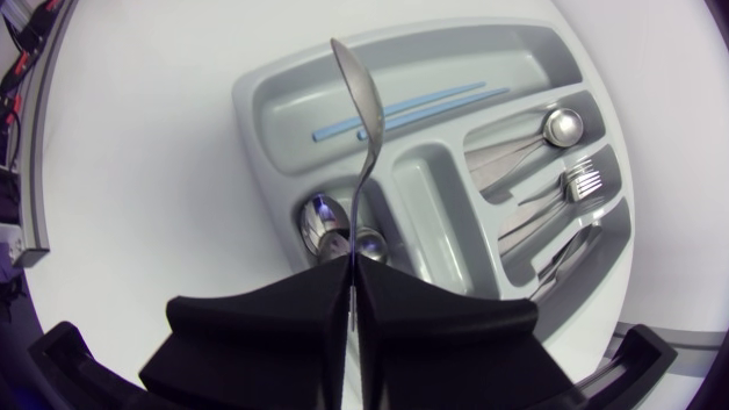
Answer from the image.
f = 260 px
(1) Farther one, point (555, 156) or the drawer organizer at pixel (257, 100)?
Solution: point (555, 156)
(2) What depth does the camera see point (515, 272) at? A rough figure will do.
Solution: roughly 179 millimetres
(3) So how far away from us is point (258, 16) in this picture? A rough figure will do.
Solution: roughly 190 millimetres
